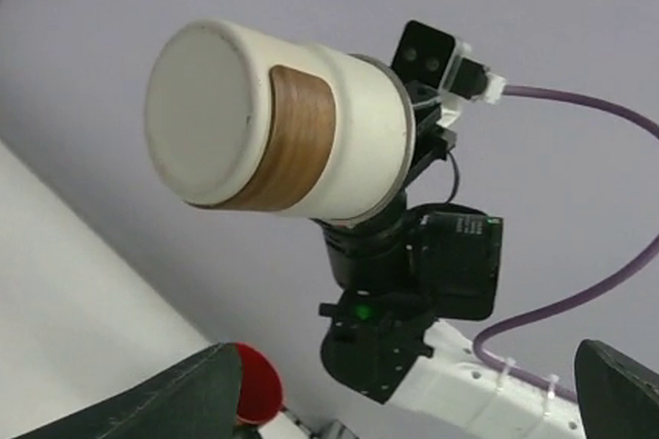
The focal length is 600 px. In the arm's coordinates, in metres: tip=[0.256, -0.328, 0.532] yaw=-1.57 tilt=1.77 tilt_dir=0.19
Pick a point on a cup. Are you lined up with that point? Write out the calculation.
Cup: pixel (277, 123)
Where the gripper would land if lowered straight down: below the picture
Gap right in the picture ≈ -0.051 m
Gap up in the picture ≈ 0.081 m
Picture right, in the arm's axes = (cos(yaw), sin(yaw)) = (cos(-1.57), sin(-1.57)) = (0.001, -1.000)
Picture up, in the arm's axes = (-sin(yaw), cos(yaw)) = (1.000, 0.001)
Move = gap right * picture right + gap up * picture up = -0.051 * (0.001, -1.000) + 0.081 * (1.000, 0.001) = (0.081, 0.051) m
Target = tip + move = (0.256, -0.328) + (0.081, 0.051) = (0.337, -0.277) m
Distance to move = sqrt(0.081^2 + 0.051^2) = 0.096 m
Lined up (within 0.02 m)? 0.096 >= 0.02, so no
